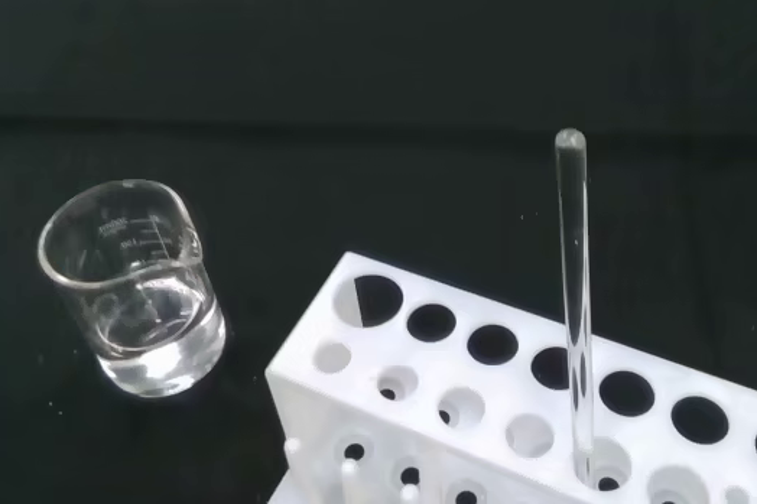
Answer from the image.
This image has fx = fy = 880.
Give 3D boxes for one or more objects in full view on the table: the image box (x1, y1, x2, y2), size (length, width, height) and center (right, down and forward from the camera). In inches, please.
glass beaker: [38, 179, 225, 397], [2.6, 2.6, 3.8], [-4.7, 0.8, 18.1] in

